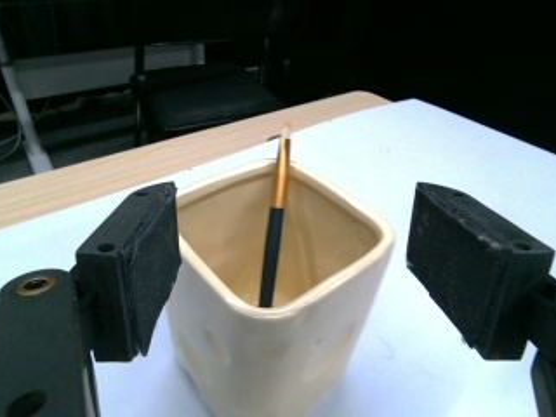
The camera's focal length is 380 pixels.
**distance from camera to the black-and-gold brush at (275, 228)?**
roughly 18.7 centimetres

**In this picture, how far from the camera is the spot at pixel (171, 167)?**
roughly 41.3 centimetres

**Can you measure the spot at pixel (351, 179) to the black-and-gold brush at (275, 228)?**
roughly 22.1 centimetres

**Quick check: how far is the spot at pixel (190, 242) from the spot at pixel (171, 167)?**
roughly 24.9 centimetres

